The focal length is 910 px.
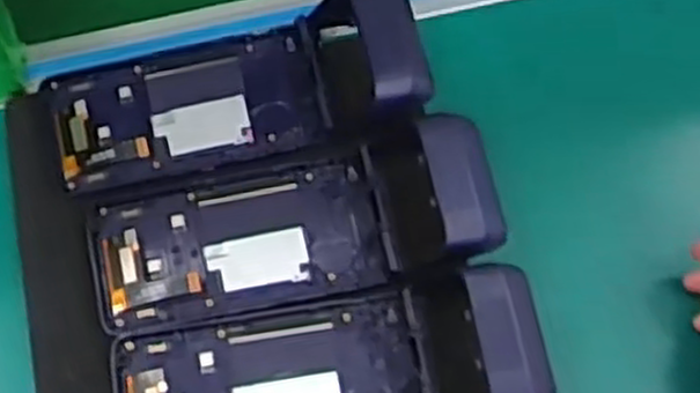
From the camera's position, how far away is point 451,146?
494 millimetres

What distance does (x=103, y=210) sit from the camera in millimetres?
514

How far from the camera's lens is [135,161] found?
20.59 inches

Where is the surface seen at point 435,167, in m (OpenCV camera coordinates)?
(0.045, -0.015, 0.489)

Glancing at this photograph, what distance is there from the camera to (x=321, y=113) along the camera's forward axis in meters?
0.532

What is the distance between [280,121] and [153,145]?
77 mm

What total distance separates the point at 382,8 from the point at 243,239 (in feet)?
0.505

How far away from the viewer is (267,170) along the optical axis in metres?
0.529

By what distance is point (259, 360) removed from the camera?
493 mm

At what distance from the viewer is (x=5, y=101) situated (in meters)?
0.544

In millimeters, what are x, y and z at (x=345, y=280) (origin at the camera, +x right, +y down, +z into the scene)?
(-3, 47, 509)

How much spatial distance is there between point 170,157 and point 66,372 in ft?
0.453

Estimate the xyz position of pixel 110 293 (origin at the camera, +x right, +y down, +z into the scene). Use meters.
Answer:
(-0.134, 0.054, 0.498)

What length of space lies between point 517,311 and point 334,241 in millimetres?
112

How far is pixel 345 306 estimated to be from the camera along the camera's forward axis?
0.505m

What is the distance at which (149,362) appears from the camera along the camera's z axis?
0.486 m

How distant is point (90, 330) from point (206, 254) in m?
0.077

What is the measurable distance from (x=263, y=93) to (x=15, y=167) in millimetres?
155

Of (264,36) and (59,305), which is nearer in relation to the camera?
(59,305)

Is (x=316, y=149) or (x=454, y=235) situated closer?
(x=454, y=235)
